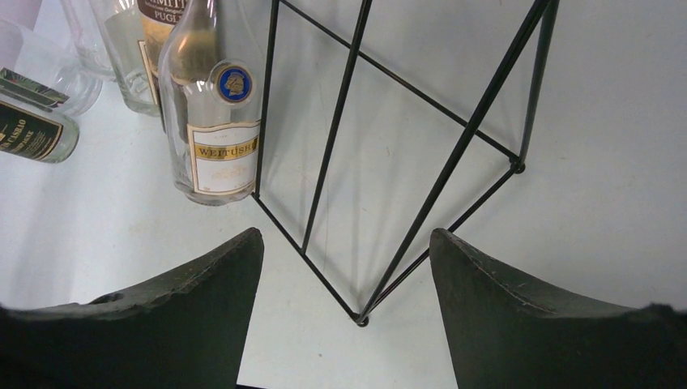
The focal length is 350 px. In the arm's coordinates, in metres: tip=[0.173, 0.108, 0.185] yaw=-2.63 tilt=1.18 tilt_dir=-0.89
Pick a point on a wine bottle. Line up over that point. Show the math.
Wine bottle: at (211, 60)
Spot straight below the gripper: (423, 264)
Offset right in the picture ≈ -0.122 m
Offset up in the picture ≈ 0.145 m
Picture right, in the arm's axes = (cos(yaw), sin(yaw)) = (cos(-2.63), sin(-2.63)) = (-0.872, -0.490)
Picture up, in the arm's axes = (-sin(yaw), cos(yaw)) = (0.490, -0.872)
Move = offset right · picture right + offset up · picture up = -0.122 · (-0.872, -0.490) + 0.145 · (0.490, -0.872) = (0.177, -0.067) m
Target = tip + move = (0.173, 0.108) + (0.177, -0.067) = (0.350, 0.041) m
Length of the move = √(0.177² + (-0.067)²) = 0.189 m
Lined up before moving (within 0.02 m)? 0.189 ≥ 0.02, so no
